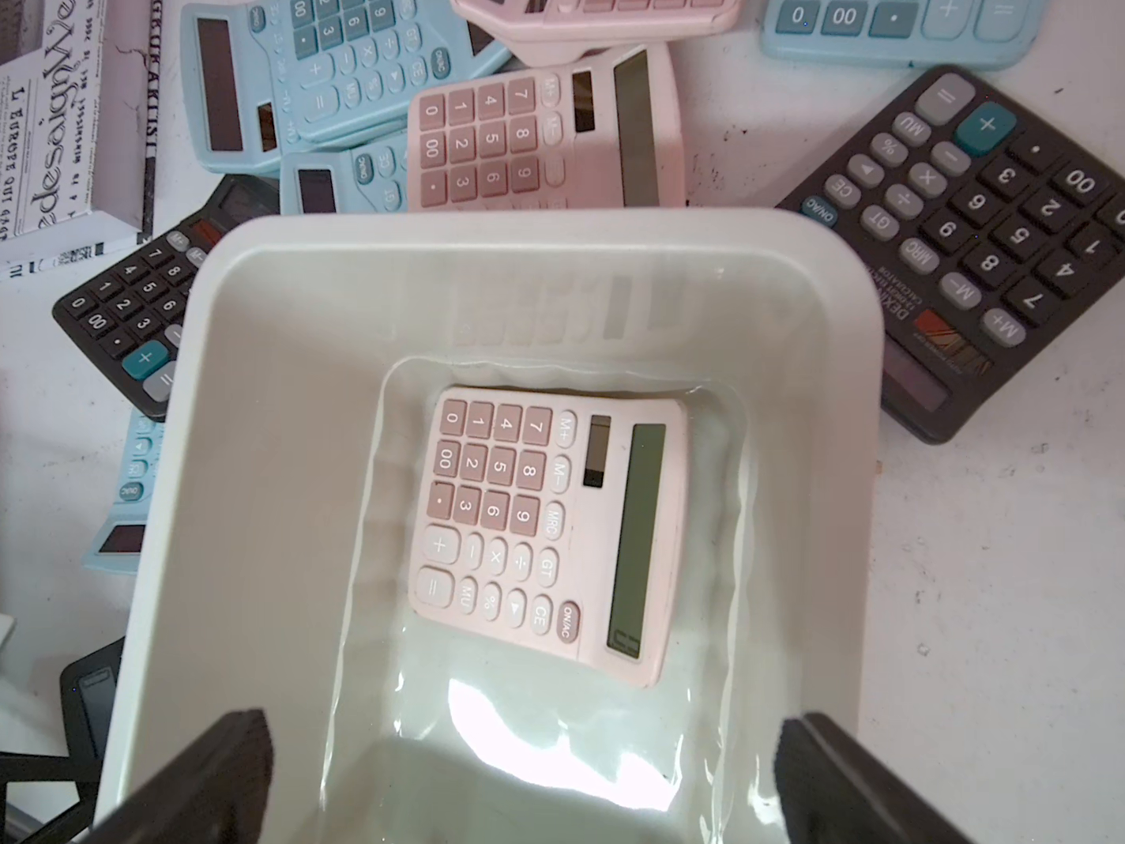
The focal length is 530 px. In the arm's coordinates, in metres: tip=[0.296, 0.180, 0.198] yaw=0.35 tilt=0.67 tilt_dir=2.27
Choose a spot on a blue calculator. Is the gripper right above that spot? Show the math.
Blue calculator: at (878, 17)
Spot straight below the gripper: (623, 622)
Offset right in the picture: about 0.127 m
Offset up in the picture: about 0.270 m
Picture right, in the arm's axes = (cos(yaw), sin(yaw)) = (cos(0.35), sin(0.35)) = (0.939, 0.343)
Picture up, in the arm's axes = (-sin(yaw), cos(yaw)) = (-0.343, 0.939)
Move = offset right * picture right + offset up * picture up = 0.127 * (0.939, 0.343) + 0.270 * (-0.343, 0.939) = (0.027, 0.297) m
New position = tip + move = (0.296, 0.180) + (0.027, 0.297) = (0.323, 0.477) m
Distance to move = sqrt(0.027^2 + 0.297^2) = 0.298 m
Lined up (within 0.02 m)? 0.298 >= 0.02, so no
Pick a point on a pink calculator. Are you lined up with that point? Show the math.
Pink calculator: at (562, 136)
Spot straight below the gripper: (623, 622)
Offset right in the picture: about -0.029 m
Offset up in the picture: about 0.232 m
Picture right, in the arm's axes = (cos(yaw), sin(yaw)) = (cos(0.35), sin(0.35)) = (0.939, 0.343)
Picture up, in the arm's axes = (-sin(yaw), cos(yaw)) = (-0.343, 0.939)
Move = offset right * picture right + offset up * picture up = -0.029 * (0.939, 0.343) + 0.232 * (-0.343, 0.939) = (-0.107, 0.208) m
New position = tip + move = (0.296, 0.180) + (-0.107, 0.208) = (0.189, 0.388) m
Distance to move = sqrt((-0.107)^2 + 0.208^2) = 0.234 m
Lined up (within 0.02 m)? 0.234 >= 0.02, so no
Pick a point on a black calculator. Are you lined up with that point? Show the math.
Black calculator: at (119, 317)
Spot straight below the gripper: (623, 622)
Offset right in the picture: about -0.293 m
Offset up in the picture: about 0.152 m
Picture right, in the arm's axes = (cos(yaw), sin(yaw)) = (cos(0.35), sin(0.35)) = (0.939, 0.343)
Picture up, in the arm's axes = (-sin(yaw), cos(yaw)) = (-0.343, 0.939)
Move = offset right * picture right + offset up * picture up = -0.293 * (0.939, 0.343) + 0.152 * (-0.343, 0.939) = (-0.327, 0.042) m
New position = tip + move = (0.296, 0.180) + (-0.327, 0.042) = (-0.031, 0.222) m
Distance to move = sqrt((-0.327)^2 + 0.042^2) = 0.330 m
Lined up (within 0.02 m)? 0.330 >= 0.02, so no
